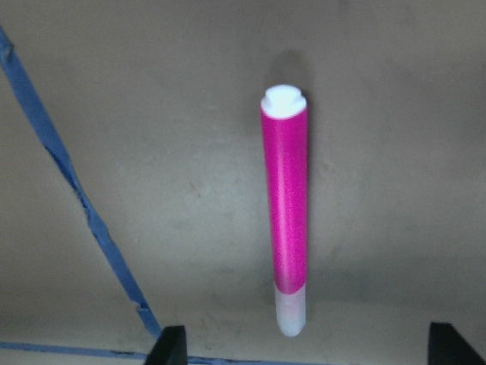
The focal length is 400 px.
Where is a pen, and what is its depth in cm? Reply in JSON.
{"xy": [287, 225], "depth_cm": 16.0}
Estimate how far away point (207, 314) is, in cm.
23.0
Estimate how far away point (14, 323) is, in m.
0.268
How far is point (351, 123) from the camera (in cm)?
14.1
